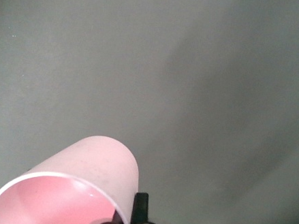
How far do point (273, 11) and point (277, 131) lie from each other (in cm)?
27.5

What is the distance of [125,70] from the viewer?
570mm

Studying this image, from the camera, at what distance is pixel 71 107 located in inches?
23.59

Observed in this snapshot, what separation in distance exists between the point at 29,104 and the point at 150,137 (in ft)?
0.947

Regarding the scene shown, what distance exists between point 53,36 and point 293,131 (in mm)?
585

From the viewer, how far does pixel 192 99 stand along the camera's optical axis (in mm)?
599

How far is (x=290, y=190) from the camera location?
708mm

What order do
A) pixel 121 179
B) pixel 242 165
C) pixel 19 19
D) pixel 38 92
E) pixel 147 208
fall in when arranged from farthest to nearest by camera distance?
pixel 242 165, pixel 38 92, pixel 19 19, pixel 121 179, pixel 147 208

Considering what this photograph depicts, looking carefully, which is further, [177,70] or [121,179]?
[177,70]

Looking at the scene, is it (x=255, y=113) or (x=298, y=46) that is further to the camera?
(x=255, y=113)

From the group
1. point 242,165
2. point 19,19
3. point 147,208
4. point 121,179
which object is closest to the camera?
point 147,208

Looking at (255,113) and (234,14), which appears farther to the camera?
(255,113)

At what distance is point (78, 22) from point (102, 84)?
0.134 meters

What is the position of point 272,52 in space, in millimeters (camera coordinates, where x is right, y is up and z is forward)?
(258, 126, 559)

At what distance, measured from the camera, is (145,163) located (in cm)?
66.5

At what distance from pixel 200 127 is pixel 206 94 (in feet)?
0.270

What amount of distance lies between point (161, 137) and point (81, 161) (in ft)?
1.585

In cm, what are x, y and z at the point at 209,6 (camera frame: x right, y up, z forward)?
(11.7, 20.5, 52.1)

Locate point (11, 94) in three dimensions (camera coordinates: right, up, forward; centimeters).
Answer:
(-30.9, 3.8, 58.3)

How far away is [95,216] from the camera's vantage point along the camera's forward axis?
21.6cm

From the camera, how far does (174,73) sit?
1.883 ft

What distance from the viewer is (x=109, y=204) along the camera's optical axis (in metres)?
0.215

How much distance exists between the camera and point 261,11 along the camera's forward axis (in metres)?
0.526
